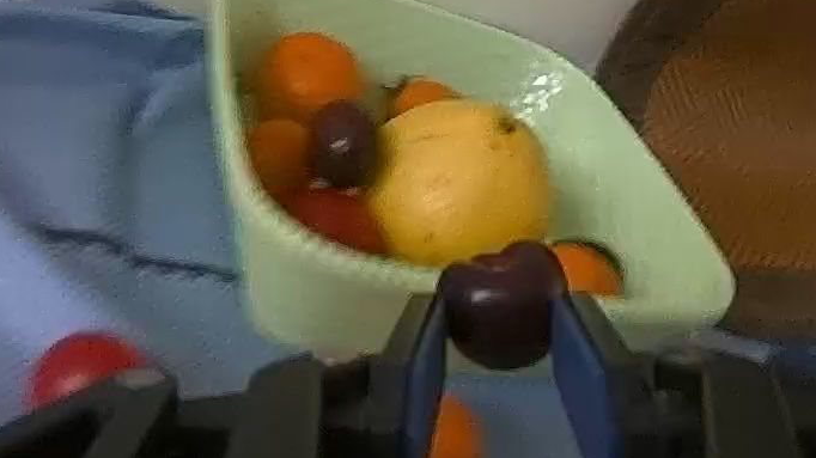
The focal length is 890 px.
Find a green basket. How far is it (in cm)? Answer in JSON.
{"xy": [300, 288], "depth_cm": 22.3}
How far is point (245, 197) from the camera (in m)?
0.212
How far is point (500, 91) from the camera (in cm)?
39.2
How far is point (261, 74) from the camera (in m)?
0.319
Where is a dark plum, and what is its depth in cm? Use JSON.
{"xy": [500, 304], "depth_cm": 14.3}
